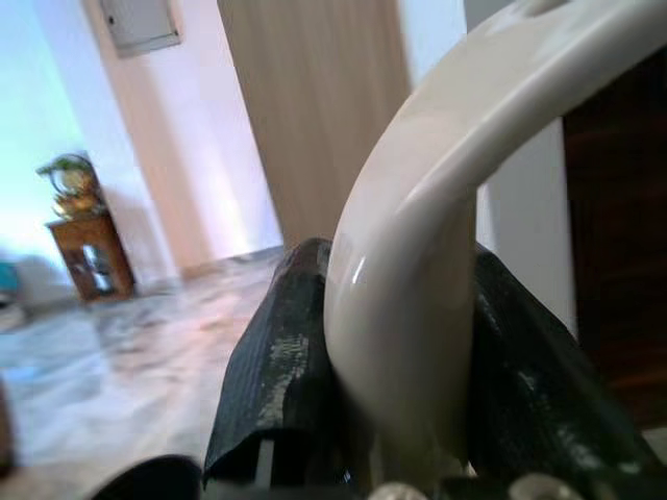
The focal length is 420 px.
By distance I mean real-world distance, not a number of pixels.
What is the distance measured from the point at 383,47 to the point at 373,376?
1.062 metres

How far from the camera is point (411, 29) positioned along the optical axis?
0.908 metres

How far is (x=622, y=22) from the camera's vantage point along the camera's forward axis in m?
0.063

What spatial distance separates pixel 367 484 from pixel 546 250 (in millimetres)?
885

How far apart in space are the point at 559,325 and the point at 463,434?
24 mm

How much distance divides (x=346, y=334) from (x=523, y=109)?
0.048 metres

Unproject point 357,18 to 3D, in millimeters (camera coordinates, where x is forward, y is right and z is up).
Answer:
(981, 57, 526)

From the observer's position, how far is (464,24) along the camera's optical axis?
0.663m

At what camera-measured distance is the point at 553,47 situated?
69 mm

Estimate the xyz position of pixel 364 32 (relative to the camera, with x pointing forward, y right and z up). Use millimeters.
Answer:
(989, 72, 496)

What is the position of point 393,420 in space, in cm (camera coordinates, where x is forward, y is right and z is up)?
(6.0, 0.9, -2.5)

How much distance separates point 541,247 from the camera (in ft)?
2.749

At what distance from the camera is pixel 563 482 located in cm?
6.9

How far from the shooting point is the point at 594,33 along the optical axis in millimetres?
64

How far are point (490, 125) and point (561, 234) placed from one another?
87.1cm

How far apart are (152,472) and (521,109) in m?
1.051

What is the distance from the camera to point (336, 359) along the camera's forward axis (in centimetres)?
6.1

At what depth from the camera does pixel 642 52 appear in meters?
0.066
